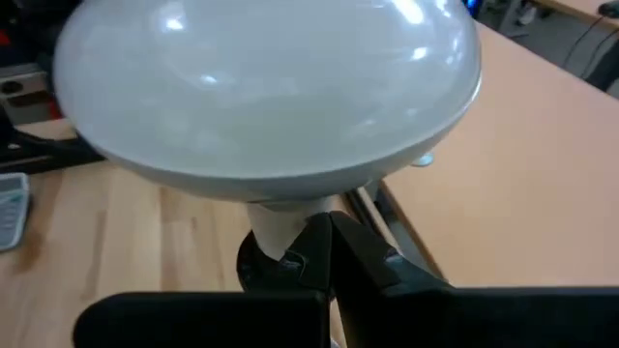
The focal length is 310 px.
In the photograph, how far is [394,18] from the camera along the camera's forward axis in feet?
0.31

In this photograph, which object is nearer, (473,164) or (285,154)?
(285,154)

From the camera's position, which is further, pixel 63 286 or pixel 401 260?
pixel 63 286

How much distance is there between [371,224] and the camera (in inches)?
21.92

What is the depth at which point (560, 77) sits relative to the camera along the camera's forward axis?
0.92 metres

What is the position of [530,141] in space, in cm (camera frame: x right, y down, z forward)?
(50.8, -7.3, 71.5)

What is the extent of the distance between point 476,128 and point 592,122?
298mm

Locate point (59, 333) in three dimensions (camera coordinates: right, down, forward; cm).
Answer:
(-33.9, 21.9, 42.5)

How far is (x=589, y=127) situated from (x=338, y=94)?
0.95 meters

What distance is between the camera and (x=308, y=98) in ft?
0.27

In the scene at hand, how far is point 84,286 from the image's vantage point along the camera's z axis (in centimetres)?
47.0

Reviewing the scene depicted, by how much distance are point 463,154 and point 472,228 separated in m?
0.20

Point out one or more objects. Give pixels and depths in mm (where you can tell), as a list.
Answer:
- globe (271,87): 85 mm
- dark socket (253,263)

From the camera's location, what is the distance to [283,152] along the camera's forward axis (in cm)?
8.0

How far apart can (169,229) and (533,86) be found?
1.00 meters

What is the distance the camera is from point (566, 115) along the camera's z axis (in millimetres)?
789

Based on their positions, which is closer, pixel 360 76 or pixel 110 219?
pixel 360 76

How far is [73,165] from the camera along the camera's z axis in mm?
640
